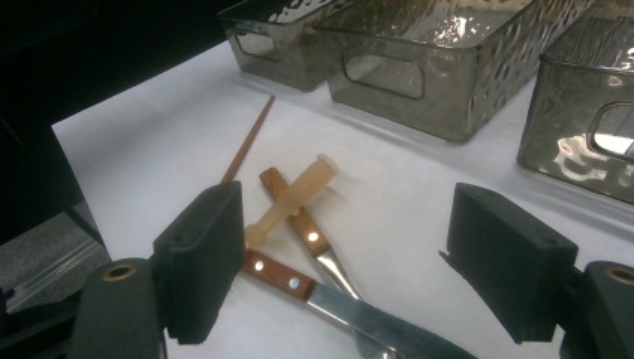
what is distance between the pale cream plastic stick @ (x=292, y=199) and the point at (x=144, y=148)
Use cm.
Answer: 22.9
Check which of the pale cream plastic stick @ (x=292, y=199) and the point at (x=537, y=65) is farther from the camera.
Answer: point at (x=537, y=65)
How far away does the point at (x=365, y=127) sit from the point where this was shot, in cm?
Answer: 29.3
How far is the point at (x=180, y=17) from where the picture was taken, in cm?
Answer: 97.0
Which is nearer in depth, the point at (x=144, y=148) or the point at (x=525, y=66)?
Answer: point at (x=525, y=66)
